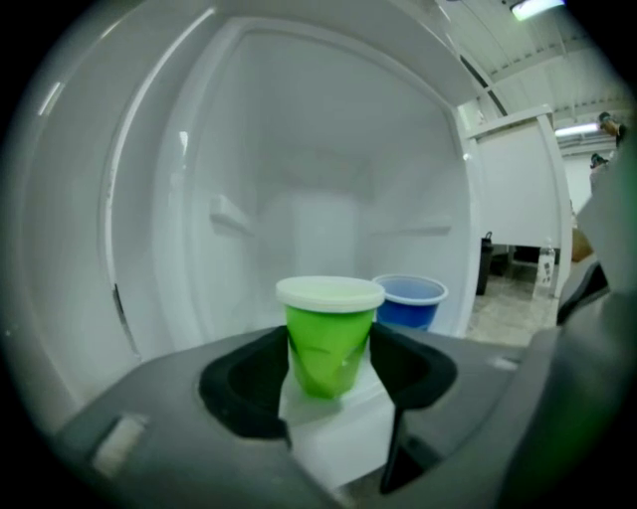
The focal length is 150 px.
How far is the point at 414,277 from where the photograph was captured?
162 mm

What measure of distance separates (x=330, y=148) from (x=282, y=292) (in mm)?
249

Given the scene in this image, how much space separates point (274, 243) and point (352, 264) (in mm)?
134

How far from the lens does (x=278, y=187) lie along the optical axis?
0.671 feet

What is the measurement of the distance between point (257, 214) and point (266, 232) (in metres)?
0.028

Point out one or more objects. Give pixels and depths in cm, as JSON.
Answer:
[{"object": "green cup", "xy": [327, 338], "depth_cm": 7.5}]

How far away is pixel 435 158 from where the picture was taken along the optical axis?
0.487ft

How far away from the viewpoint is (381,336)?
7.5 centimetres

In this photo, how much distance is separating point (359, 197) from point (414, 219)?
102mm

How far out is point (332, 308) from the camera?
70 millimetres

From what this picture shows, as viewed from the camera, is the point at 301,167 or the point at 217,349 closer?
the point at 217,349

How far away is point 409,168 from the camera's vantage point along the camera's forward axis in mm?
186

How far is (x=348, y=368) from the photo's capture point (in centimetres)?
8.1

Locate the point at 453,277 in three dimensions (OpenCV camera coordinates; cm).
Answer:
(15.4, 3.0, 14.7)

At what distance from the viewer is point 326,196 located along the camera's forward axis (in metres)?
0.233

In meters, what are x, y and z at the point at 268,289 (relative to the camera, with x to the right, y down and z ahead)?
(-0.081, 0.053, 0.207)

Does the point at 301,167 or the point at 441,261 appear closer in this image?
the point at 441,261

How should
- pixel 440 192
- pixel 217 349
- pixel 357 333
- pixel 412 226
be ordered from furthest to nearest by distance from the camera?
1. pixel 412 226
2. pixel 440 192
3. pixel 357 333
4. pixel 217 349
